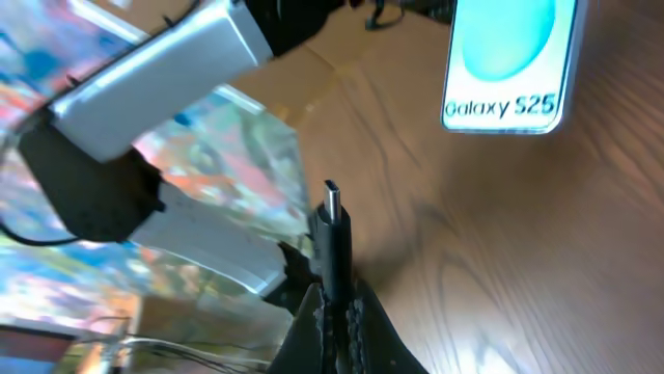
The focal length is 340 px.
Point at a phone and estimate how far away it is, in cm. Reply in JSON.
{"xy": [517, 36], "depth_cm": 16.9}
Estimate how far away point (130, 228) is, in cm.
32.0
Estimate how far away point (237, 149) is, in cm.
102.3
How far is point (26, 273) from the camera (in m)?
1.296
